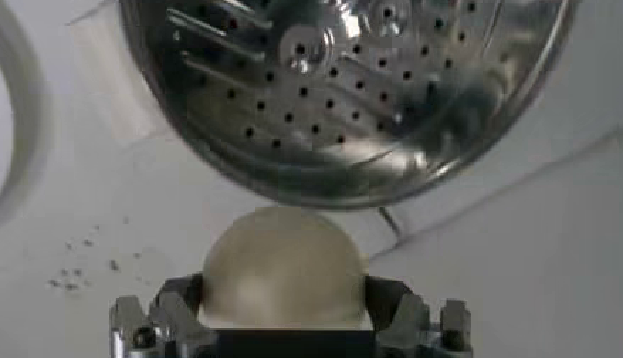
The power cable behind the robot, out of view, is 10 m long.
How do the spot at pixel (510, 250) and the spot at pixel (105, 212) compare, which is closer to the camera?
The spot at pixel (105, 212)

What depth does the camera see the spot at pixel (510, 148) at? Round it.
Roughly 62 centimetres

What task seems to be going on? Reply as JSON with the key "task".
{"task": "moving a pale, rounded, bun-like object to or from a perforated metal container"}

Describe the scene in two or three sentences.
A dark gripper holds a smooth, pale, rounded object between its jaws. Just beyond it is a shiny round metal container with holes in its base, on a whitish surface. A few small dark specks are scattered to the left.

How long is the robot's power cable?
10 m long

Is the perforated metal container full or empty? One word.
Empty

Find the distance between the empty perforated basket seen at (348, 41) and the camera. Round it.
Roughly 35 centimetres

